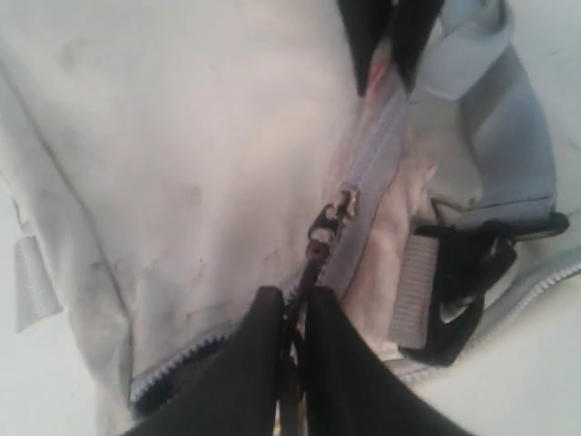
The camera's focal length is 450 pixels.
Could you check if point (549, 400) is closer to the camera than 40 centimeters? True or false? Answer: true
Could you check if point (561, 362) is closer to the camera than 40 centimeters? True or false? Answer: true
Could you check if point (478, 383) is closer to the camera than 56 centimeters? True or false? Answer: true
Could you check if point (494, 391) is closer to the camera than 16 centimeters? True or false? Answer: false
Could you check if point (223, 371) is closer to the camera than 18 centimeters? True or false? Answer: true
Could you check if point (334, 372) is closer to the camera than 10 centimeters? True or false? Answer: true
